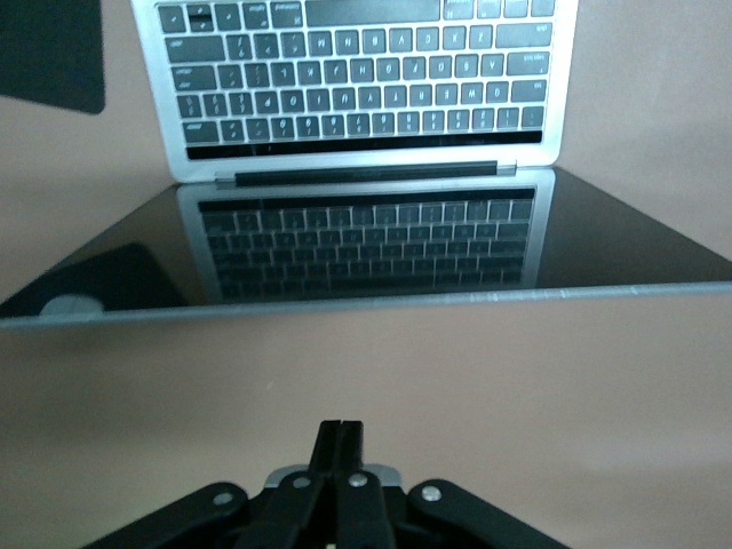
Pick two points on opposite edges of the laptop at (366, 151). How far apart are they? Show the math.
True size ≈ 30.4 cm
Endpoints: (166, 151), (558, 151)
Size in the image = 558 − 166 = 392 px
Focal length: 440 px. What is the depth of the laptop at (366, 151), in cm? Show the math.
Depth = focal length × true size ÷ size in the image = 440 × 30.4 ÷ 392 = 34.1 cm
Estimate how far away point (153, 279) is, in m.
0.203
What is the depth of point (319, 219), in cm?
27.2
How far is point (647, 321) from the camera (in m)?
0.416
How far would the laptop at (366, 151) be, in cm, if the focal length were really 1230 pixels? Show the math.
Depth = focal length × true size ÷ size in the image = 1230 × 30.4 ÷ 392 = 95.4 cm
